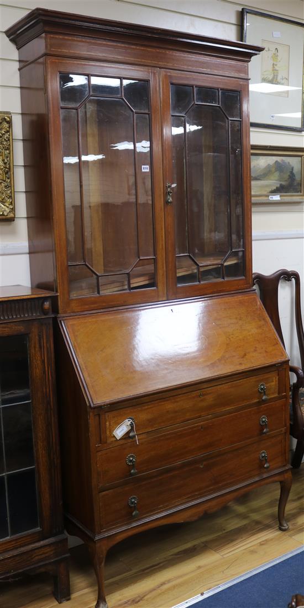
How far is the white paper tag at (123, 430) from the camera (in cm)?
219.3
